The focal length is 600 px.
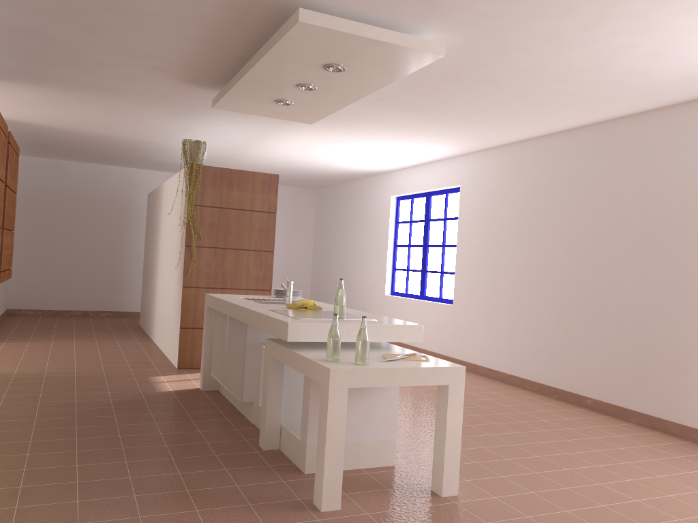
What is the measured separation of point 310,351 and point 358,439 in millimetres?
572

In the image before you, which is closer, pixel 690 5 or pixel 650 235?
pixel 690 5

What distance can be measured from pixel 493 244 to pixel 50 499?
4984mm

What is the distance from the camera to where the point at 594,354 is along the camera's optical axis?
521 cm

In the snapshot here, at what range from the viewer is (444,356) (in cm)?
726

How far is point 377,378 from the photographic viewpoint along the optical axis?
282cm

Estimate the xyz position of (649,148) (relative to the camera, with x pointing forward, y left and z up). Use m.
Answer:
(4.82, -2.40, 0.90)

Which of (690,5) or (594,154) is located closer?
(690,5)

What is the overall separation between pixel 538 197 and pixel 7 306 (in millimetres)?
8007

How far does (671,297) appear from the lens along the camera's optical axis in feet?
15.0

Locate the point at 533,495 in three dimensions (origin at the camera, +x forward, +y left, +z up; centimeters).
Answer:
(308, -94, -119)

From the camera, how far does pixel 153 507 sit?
265 centimetres

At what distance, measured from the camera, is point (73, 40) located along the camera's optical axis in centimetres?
403

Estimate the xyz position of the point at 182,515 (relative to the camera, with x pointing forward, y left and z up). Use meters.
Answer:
(2.59, 0.71, -1.09)

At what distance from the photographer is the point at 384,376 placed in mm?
2835

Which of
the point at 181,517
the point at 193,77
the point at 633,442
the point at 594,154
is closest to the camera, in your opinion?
the point at 181,517

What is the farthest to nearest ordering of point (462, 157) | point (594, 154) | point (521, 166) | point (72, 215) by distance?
1. point (72, 215)
2. point (462, 157)
3. point (521, 166)
4. point (594, 154)

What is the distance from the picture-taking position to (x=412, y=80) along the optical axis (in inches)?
174

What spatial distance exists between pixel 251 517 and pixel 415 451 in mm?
1375

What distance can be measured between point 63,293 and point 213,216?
5031 mm

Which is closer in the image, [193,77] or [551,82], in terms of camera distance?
[551,82]

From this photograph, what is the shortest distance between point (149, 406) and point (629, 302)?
3.83 m

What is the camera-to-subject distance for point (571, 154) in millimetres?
5586
